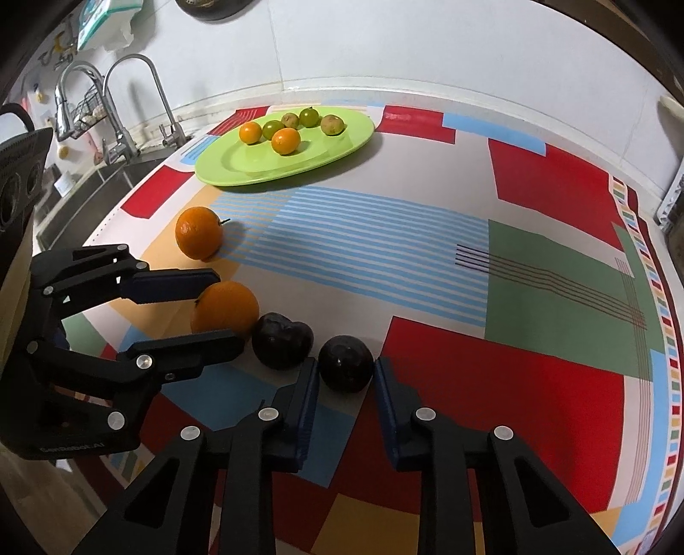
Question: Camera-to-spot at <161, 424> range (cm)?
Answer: 11.6

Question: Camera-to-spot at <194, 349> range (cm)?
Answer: 9.7

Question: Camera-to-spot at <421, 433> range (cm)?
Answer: 7.0

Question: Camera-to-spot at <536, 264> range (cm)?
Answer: 15.9

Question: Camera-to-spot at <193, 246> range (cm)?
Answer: 16.2

